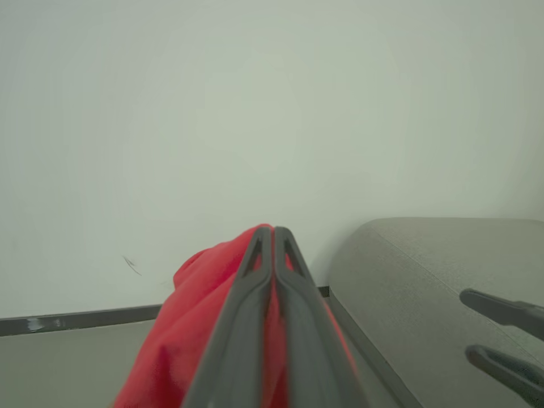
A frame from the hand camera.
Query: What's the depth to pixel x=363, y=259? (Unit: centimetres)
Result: around 67.1 cm
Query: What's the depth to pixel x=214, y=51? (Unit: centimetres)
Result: around 47.5 cm
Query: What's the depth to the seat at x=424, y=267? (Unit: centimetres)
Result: around 55.4 cm
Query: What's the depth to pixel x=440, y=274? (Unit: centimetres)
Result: around 52.9 cm
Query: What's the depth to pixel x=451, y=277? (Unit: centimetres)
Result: around 51.9 cm
